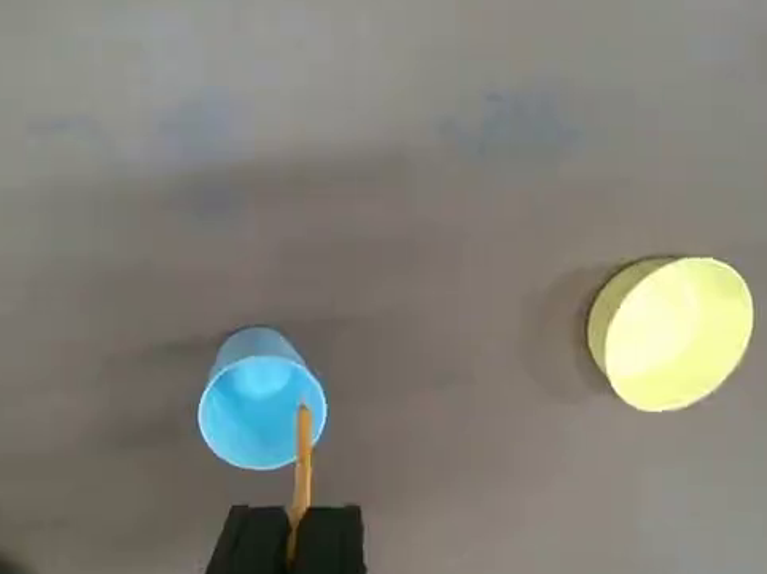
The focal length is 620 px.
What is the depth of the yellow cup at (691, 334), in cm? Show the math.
Physical span: about 12.0 cm
Opposite edges: (587, 334), (750, 334)
Span in the image = 750 - 587 = 163 px
Depth = focal length * physical span / span in the image = 620 * 12.0 / 163 = 45.6 cm
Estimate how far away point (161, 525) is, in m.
0.48
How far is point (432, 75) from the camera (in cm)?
39.4
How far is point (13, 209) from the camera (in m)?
0.38
